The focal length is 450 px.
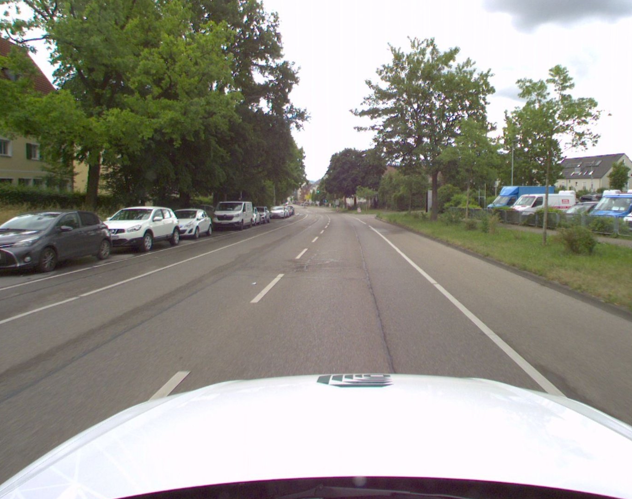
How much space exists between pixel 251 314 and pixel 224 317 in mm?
420

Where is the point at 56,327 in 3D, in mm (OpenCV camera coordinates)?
(-3403, 983, 6352)

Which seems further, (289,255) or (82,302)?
(289,255)

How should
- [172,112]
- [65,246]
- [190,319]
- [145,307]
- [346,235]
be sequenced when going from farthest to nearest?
1. [346,235]
2. [172,112]
3. [65,246]
4. [145,307]
5. [190,319]

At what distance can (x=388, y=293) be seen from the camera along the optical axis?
7871mm

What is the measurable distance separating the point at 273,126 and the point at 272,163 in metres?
5.80

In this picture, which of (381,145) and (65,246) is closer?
(65,246)

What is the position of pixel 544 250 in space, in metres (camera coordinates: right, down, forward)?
(6.10, 0.02, 11.56)

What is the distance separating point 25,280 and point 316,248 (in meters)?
8.81

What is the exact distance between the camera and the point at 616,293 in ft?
21.3

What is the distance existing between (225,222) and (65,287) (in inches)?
802

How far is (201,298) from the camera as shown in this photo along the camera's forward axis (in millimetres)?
7921

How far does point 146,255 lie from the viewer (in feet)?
51.2

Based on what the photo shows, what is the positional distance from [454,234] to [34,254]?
1492cm

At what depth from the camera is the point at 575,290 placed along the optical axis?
7221 mm

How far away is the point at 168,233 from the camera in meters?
18.2

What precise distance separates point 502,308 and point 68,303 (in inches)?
268

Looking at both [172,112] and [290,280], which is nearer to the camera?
[290,280]

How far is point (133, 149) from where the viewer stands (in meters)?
23.2

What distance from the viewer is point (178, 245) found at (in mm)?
19194

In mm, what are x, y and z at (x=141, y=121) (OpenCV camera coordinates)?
(-8218, -6024, 21550)

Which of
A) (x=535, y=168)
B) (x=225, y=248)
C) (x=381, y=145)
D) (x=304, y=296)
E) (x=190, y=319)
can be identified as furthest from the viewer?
(x=535, y=168)

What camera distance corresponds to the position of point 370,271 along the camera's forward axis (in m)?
10.6
